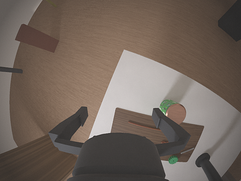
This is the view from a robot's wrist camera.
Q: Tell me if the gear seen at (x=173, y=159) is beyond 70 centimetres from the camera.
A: nope
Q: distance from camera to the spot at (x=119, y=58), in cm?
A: 121.0 centimetres
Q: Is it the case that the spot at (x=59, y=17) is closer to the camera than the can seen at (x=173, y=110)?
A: nope
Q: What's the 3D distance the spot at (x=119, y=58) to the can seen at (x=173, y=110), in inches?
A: 42.3 inches
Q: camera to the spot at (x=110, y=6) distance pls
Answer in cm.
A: 121.9 centimetres
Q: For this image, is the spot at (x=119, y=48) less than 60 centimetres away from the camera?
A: nope
